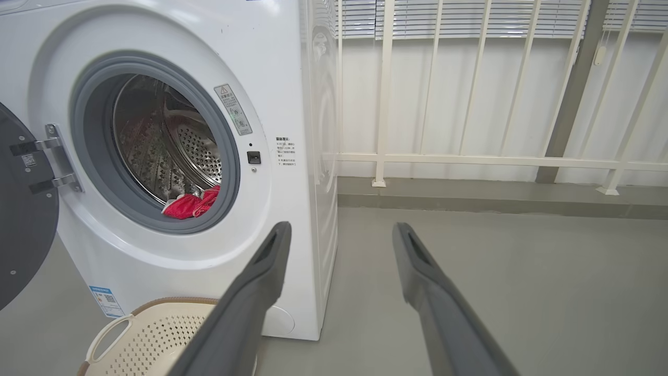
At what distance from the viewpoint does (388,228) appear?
1171 millimetres

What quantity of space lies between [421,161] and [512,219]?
51.7 centimetres

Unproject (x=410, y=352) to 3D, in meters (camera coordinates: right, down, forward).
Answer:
(0.193, 0.354, 0.624)

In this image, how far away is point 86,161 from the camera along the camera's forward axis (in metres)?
0.504

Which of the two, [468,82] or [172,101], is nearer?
[172,101]

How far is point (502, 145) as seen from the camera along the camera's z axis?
1.266 m

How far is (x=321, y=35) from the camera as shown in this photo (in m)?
0.476

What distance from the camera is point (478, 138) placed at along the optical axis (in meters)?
1.346

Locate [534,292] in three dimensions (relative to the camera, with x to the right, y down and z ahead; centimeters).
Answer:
(64.3, 26.3, 78.8)

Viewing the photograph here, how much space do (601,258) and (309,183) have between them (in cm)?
119.3

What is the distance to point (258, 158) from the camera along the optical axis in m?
0.456

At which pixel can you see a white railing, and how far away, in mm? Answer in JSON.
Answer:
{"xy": [469, 157], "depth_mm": 1310}

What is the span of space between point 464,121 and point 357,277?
3.376 ft

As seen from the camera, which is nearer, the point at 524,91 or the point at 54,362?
the point at 54,362

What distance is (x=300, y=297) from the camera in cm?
57.1

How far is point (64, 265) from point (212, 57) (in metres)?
1.143

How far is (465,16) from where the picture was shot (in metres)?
1.108

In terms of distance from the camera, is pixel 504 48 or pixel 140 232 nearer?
pixel 140 232
